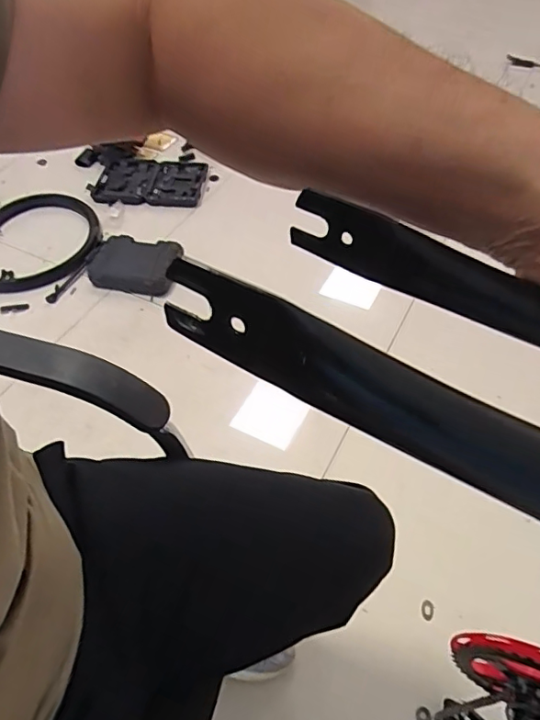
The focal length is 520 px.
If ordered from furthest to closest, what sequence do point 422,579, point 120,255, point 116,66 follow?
point 120,255 > point 422,579 > point 116,66

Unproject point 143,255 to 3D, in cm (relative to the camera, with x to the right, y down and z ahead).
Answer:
(-36.9, -30.5, 152.1)

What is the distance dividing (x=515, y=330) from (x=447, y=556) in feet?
3.009

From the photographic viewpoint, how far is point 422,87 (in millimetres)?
216

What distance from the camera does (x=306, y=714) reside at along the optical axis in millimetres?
876

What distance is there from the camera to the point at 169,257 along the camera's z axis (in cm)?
150.8

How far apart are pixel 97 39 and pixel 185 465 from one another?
408 millimetres

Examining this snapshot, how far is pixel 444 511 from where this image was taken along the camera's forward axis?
1.058 metres

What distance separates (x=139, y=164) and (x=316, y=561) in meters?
1.654

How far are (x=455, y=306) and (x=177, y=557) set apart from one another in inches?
15.68

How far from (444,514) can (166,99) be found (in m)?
0.989

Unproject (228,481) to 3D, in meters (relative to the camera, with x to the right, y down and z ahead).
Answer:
(-0.045, 0.132, 0.563)

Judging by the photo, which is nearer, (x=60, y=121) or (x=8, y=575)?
(x=60, y=121)

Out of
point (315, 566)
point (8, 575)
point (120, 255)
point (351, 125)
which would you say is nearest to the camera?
point (351, 125)

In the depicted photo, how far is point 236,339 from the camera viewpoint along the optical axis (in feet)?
0.589

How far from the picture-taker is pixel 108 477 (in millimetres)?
527

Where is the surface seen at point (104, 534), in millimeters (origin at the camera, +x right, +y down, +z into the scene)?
(-158, 166, 495)

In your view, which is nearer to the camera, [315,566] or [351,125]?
[351,125]

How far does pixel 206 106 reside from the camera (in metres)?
0.268

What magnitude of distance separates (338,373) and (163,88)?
197mm

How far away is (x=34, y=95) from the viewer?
255mm

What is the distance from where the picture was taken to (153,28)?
253mm

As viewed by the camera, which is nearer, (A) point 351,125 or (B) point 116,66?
(A) point 351,125
